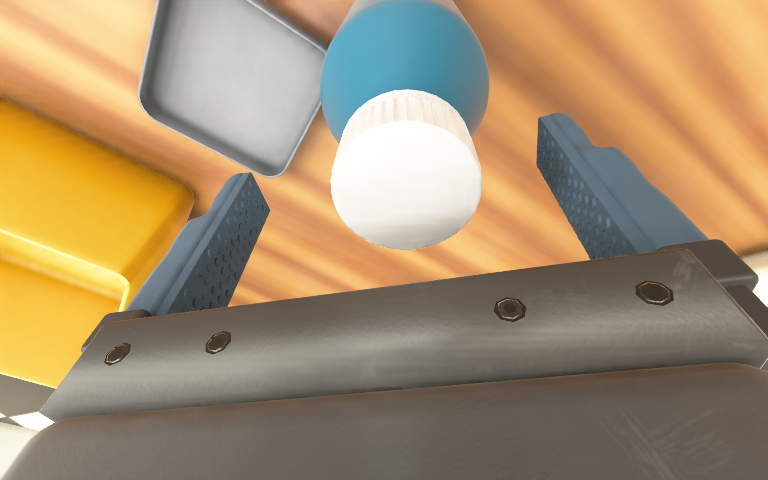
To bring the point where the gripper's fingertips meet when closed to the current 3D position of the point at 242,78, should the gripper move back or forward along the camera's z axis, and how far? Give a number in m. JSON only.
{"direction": "forward", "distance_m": 0.092}

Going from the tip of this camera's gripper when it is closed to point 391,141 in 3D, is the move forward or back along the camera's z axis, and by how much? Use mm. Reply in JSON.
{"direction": "back", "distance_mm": 65}

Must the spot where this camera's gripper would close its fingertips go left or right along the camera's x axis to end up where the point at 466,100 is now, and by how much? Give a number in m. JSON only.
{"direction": "right", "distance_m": 0.023}

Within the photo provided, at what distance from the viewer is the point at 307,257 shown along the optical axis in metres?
0.34

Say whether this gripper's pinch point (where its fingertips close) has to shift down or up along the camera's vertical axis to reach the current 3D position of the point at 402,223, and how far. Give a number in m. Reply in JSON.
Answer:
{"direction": "down", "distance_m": 0.024}

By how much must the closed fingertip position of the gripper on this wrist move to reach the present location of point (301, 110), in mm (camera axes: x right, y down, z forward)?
(-58, -59, 104)

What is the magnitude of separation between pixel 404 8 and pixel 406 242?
7.8cm

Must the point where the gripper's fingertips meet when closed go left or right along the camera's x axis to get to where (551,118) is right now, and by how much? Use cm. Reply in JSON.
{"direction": "right", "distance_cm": 5.5}

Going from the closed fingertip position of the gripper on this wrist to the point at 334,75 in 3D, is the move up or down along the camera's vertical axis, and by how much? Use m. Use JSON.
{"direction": "up", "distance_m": 0.027}

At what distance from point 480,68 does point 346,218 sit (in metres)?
0.07

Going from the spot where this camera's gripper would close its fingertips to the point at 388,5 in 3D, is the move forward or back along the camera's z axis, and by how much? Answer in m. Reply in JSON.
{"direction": "back", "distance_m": 0.026}

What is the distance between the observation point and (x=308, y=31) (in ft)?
0.72

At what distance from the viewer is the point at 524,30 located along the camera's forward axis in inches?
8.71

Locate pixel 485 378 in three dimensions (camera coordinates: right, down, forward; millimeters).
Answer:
(14, 19, 53)

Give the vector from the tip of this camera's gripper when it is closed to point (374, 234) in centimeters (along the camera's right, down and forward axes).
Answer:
(-0.5, 2.7, -4.7)

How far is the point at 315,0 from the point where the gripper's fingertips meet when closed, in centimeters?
13.3

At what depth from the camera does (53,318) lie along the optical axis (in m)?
0.34

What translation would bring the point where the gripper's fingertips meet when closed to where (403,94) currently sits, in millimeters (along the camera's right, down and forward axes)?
(2, -9, -53)

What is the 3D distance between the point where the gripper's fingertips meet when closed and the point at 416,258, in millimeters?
198

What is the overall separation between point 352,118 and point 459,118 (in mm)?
29
